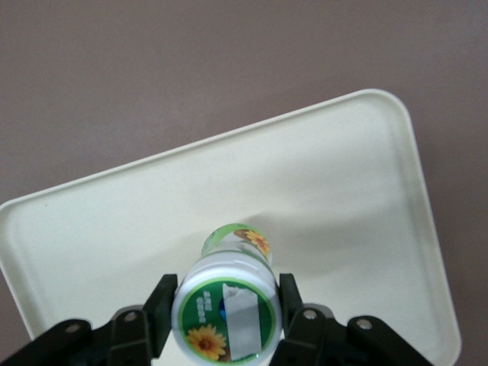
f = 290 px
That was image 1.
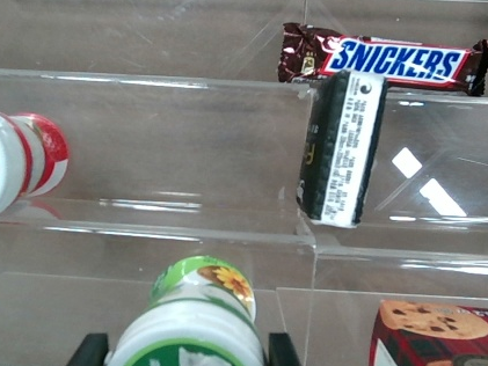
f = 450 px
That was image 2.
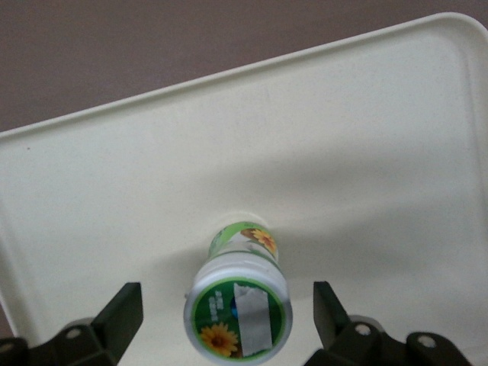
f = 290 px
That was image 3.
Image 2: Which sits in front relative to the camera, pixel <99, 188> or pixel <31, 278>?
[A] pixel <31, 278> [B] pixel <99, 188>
A

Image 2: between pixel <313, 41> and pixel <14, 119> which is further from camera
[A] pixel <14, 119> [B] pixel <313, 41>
B

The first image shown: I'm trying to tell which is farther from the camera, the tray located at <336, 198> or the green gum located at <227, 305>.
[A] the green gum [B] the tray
B

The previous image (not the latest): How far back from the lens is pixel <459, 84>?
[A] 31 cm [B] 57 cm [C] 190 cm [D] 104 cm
A

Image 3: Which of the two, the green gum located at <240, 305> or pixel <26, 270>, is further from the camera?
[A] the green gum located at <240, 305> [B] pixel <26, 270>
B

